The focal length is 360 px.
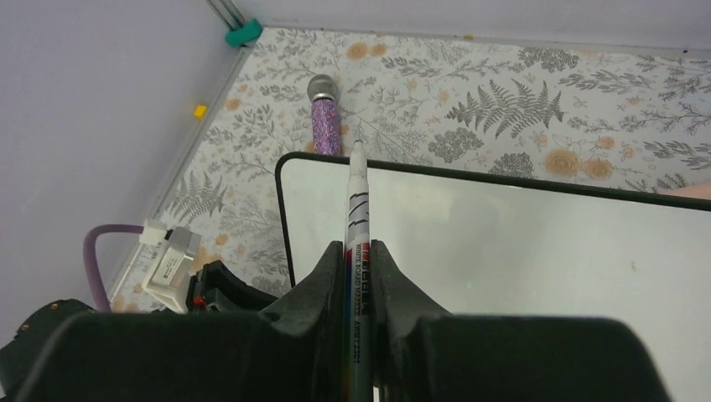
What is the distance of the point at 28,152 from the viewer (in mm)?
532

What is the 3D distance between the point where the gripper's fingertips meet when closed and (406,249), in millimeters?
153

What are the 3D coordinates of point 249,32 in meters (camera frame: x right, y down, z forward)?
(-0.231, -0.365, 0.761)

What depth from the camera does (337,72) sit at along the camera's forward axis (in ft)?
2.10

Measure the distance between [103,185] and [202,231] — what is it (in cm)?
20.9

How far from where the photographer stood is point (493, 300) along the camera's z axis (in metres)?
0.28

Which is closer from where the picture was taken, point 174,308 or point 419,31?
point 174,308

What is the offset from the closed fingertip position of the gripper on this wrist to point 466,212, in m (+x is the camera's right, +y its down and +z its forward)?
(0.078, -0.013, 0.110)

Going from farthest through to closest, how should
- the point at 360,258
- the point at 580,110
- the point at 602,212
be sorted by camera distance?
1. the point at 580,110
2. the point at 602,212
3. the point at 360,258

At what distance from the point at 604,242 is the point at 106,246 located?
767 millimetres

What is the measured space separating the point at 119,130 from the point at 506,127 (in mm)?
647

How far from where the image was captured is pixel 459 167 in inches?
19.90

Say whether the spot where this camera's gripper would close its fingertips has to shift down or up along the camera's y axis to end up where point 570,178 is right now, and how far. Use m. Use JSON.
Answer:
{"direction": "up", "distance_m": 0.051}

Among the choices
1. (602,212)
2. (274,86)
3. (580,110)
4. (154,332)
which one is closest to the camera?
(154,332)

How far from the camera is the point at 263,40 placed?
0.74 m

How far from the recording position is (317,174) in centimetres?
30.4

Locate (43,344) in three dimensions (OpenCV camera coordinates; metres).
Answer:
(-0.230, 0.102, 0.262)

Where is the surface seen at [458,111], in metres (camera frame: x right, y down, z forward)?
(0.147, -0.139, 0.537)

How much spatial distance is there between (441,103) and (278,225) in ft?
1.02

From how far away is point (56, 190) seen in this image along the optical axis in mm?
577

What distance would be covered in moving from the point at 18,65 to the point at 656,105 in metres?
0.85

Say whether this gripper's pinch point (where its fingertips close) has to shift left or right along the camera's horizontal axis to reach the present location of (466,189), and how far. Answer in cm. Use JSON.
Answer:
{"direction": "right", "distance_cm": 7.6}

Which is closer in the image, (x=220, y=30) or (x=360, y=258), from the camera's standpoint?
(x=360, y=258)

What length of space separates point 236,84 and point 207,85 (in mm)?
104

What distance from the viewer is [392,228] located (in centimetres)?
29.2

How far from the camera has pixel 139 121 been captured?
66.6 centimetres
